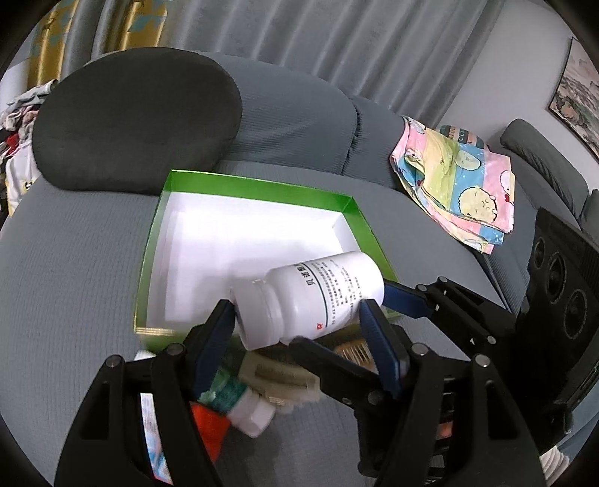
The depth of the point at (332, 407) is 194mm.
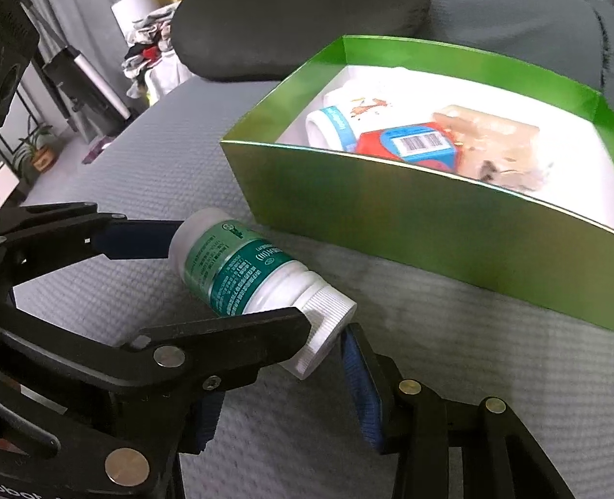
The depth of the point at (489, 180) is 154mm.
